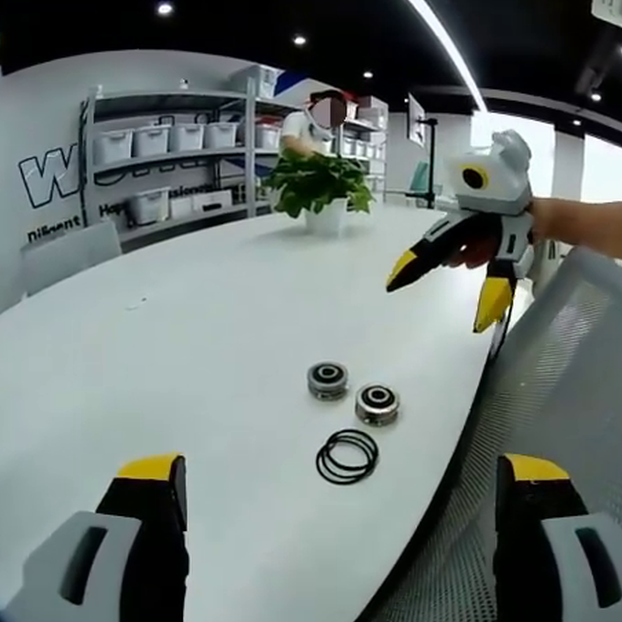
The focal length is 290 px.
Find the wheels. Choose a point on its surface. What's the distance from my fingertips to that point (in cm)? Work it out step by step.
Where the fingertips would meet: pixel (363, 464), depth ≈ 11.6 cm
Wheels: pixel (328, 381), depth ≈ 28.7 cm
Forward = object depth − fingertip depth = 28.7 − 11.6 = 17.1 cm
Right of the fingertips ≈ -3.0 cm
Down from the fingertips ≈ -0.5 cm
Straight-line distance = √(forward² + right² + down²) = √(17.1² + (-3.0)² + (-0.5)²) = 17.4 cm
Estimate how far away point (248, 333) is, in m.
0.40
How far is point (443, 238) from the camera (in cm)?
28.3
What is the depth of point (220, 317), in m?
0.43
